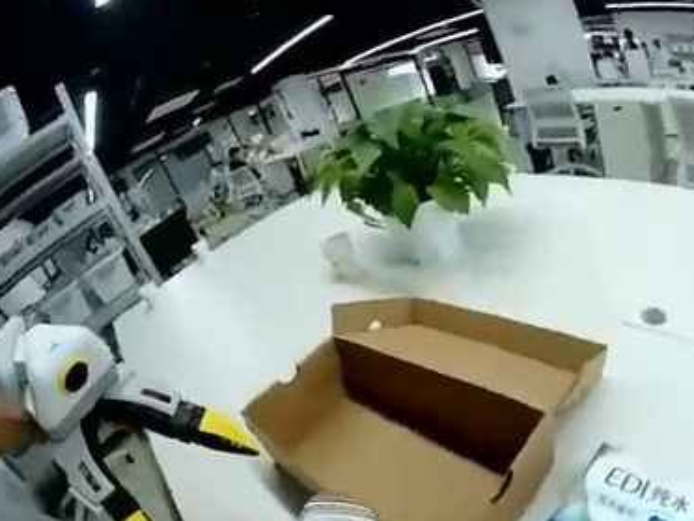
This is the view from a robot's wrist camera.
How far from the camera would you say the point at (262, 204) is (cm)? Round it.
Close to 593 cm.
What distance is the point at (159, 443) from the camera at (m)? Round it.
I'd say 0.55 m.
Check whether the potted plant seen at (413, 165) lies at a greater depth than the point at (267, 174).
Nope.
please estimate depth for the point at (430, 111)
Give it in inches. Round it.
Depth: 27 in.
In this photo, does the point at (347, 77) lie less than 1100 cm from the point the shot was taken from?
Yep.
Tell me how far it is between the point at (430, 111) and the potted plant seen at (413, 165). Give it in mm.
roughly 125 mm
